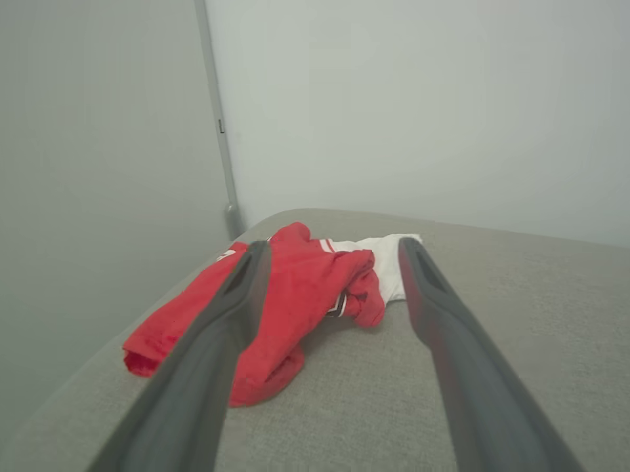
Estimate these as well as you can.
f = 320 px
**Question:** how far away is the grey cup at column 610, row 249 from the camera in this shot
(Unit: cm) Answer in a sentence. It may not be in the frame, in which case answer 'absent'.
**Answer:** absent

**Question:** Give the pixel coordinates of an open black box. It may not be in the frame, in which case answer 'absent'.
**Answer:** absent

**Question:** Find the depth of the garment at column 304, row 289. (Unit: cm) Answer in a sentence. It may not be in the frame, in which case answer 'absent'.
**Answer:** Its depth is about 27.7 centimeters.

